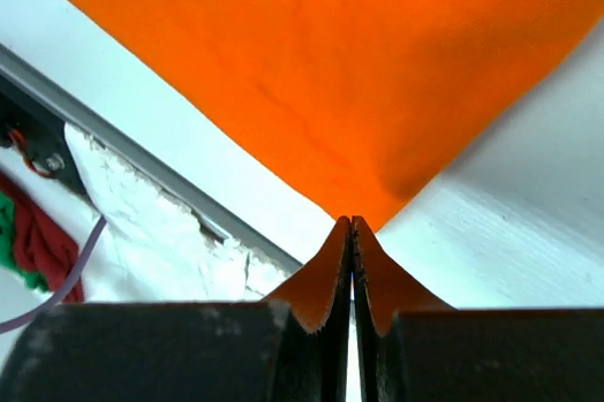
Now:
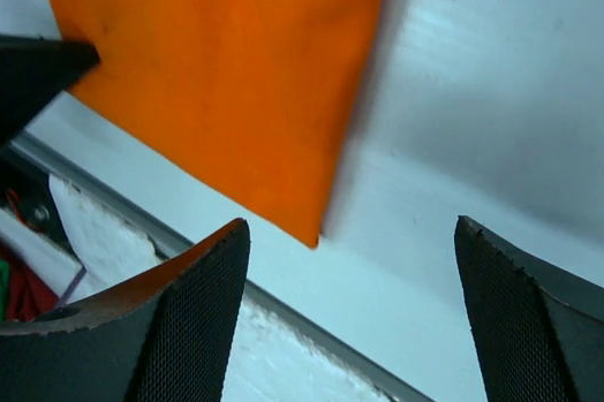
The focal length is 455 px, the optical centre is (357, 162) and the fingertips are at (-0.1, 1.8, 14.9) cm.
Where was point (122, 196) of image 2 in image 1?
[159, 159]
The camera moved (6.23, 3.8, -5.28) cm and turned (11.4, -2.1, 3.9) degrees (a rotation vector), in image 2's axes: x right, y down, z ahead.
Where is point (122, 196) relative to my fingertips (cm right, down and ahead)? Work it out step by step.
In image 1: (159, 159)
Lens distortion: small
Without the rotation = (159, 159) rotated by (-11.4, 2.1, -3.9) degrees = (178, 263)
Disparity in y = 263 - 196 = 67 px
Pixels from centre = 263 - 162 = 101 px
Depth = (focal length * move down - pixels from centre * move ahead) / disparity = (455 * 3.8 - 101 * (-5.28)) / 67 = (1729 - (-533.28)) / 67 = 2262.28 / 67 = 33.8 cm
Right of the camera: about -17.7 cm
Down from the camera: about 2.5 cm
From the fingertips = (right, down, depth) - fingertips = (-17.7, 2.5, 33.8) - (-0.1, 1.8, 14.9) = (-17.6, 0.7, 18.9) cm
Between the fingers? no
